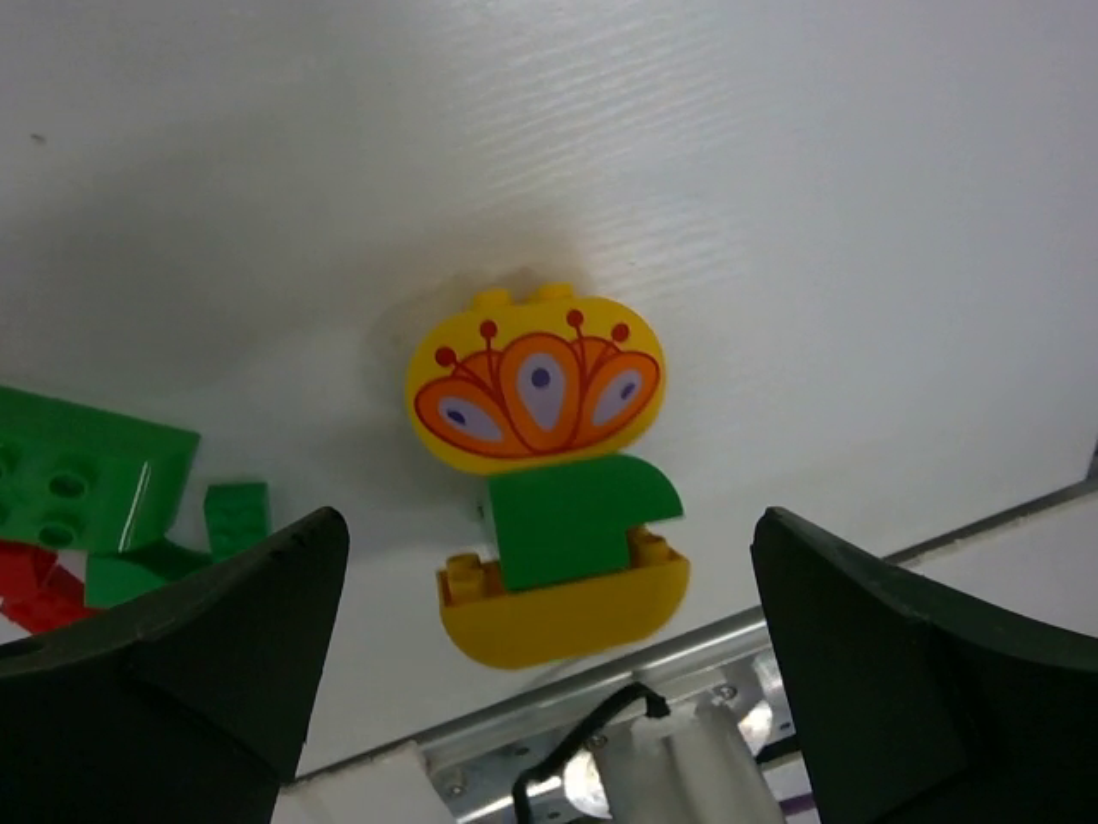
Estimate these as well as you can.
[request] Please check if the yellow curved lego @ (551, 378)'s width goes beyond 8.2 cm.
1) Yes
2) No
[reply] 2
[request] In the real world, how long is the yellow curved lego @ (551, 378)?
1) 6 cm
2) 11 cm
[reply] 1
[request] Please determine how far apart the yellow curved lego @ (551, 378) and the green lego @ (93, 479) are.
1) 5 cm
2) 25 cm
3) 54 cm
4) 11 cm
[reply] 4
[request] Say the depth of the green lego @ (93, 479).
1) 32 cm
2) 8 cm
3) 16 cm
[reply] 3
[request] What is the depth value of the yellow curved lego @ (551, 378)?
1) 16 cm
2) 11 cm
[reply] 1
